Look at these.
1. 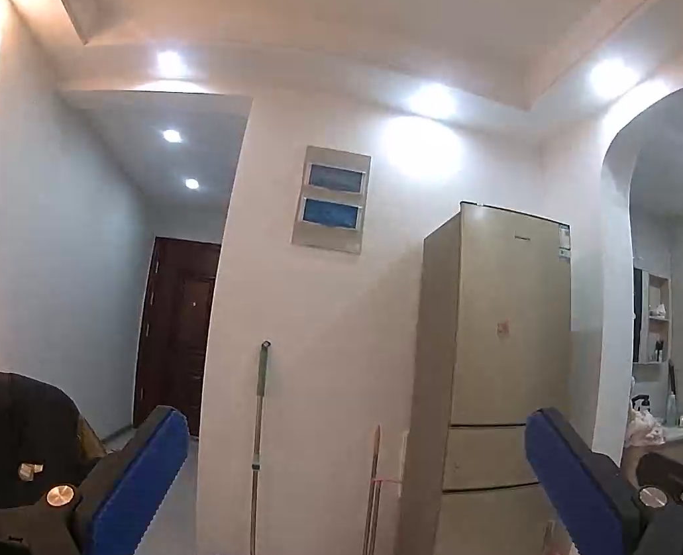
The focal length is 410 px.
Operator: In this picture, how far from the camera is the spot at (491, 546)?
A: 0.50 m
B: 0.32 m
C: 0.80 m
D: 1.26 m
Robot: D
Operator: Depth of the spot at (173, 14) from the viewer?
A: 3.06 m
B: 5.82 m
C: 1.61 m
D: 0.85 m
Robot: C
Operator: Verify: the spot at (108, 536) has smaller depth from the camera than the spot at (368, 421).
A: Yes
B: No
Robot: A
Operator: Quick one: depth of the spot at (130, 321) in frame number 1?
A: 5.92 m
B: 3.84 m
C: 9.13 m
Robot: B
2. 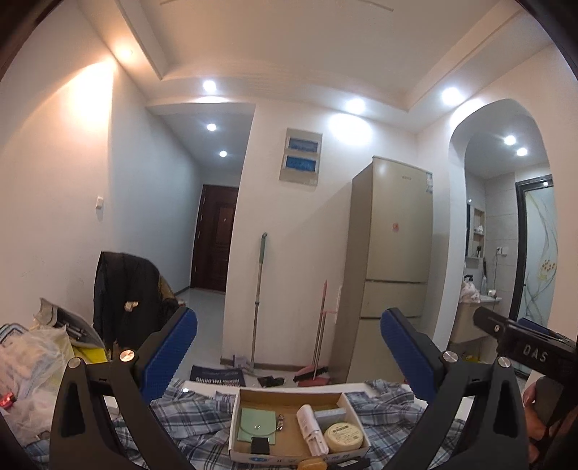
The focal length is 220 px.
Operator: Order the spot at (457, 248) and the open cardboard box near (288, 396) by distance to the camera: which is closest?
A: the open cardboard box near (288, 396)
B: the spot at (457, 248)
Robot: A
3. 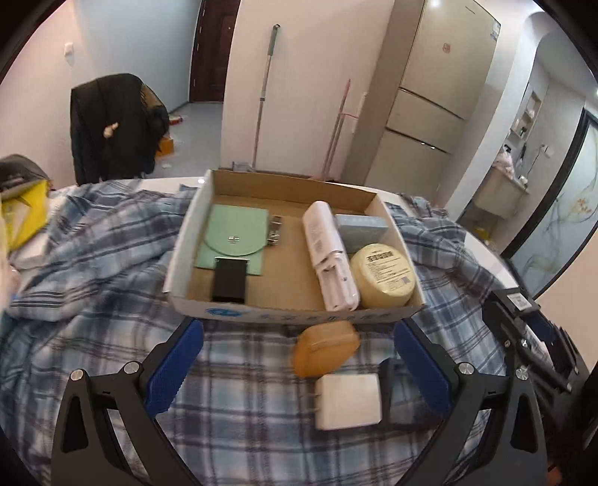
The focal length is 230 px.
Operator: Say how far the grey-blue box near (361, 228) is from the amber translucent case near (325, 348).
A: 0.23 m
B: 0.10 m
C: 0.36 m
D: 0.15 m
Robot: D
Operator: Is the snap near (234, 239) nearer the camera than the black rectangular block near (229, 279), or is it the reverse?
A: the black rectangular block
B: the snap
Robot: A
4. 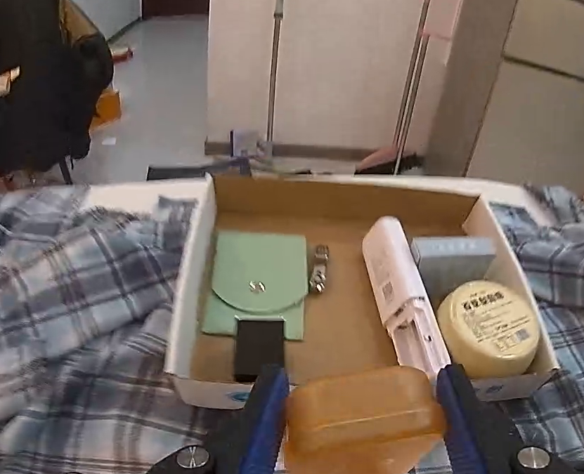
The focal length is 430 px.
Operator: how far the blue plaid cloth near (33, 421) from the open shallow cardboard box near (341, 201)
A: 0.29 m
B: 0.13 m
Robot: A
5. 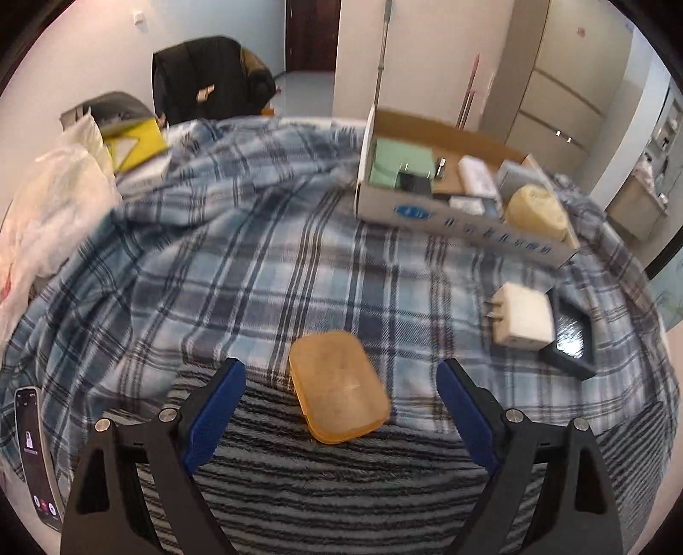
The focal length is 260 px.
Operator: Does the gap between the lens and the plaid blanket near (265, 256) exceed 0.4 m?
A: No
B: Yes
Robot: A
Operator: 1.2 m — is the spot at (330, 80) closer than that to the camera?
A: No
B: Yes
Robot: A
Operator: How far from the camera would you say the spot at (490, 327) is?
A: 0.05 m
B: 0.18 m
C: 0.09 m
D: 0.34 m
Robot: B
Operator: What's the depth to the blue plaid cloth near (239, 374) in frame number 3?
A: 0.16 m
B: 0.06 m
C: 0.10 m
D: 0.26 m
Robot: A
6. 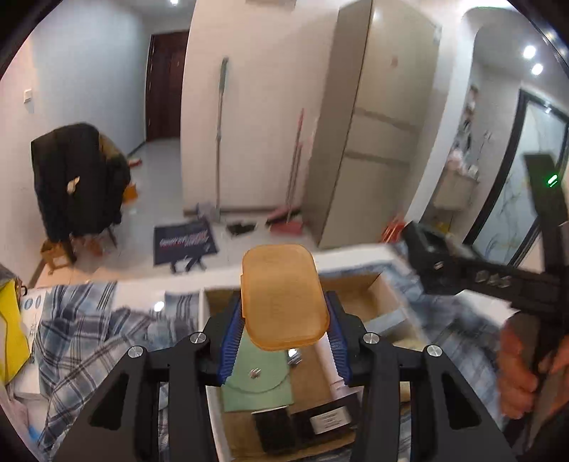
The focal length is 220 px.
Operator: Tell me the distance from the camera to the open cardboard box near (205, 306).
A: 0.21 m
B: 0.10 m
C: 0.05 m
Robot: A
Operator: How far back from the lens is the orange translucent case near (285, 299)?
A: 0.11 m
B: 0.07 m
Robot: A
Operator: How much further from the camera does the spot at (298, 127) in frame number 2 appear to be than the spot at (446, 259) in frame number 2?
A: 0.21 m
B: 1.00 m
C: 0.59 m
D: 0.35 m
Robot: D
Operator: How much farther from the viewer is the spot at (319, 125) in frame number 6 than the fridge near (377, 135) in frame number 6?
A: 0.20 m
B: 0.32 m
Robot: B
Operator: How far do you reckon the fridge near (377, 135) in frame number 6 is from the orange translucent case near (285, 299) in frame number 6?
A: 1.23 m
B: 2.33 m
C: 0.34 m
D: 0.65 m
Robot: A
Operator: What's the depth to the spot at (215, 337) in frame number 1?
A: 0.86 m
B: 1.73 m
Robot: B
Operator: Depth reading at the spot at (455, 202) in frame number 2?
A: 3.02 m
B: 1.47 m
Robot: B
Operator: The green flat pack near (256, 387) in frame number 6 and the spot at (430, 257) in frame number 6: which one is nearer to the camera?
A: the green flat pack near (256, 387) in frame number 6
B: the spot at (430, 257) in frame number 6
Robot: B
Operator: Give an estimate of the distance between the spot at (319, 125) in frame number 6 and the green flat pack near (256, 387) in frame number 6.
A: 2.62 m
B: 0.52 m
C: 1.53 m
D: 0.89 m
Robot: C
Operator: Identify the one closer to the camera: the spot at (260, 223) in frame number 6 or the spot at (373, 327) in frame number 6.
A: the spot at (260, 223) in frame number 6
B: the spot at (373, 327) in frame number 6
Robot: B
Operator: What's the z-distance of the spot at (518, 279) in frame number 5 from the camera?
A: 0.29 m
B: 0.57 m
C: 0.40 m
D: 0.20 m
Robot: D
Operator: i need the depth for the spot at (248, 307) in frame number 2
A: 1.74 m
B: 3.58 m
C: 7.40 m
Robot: A
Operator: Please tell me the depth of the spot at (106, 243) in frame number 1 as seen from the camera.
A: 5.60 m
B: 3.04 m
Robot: B
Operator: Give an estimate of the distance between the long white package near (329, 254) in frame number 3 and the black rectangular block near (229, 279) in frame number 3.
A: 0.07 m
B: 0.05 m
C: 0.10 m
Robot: C
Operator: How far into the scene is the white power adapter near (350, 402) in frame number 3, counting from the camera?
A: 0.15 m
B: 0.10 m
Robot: A
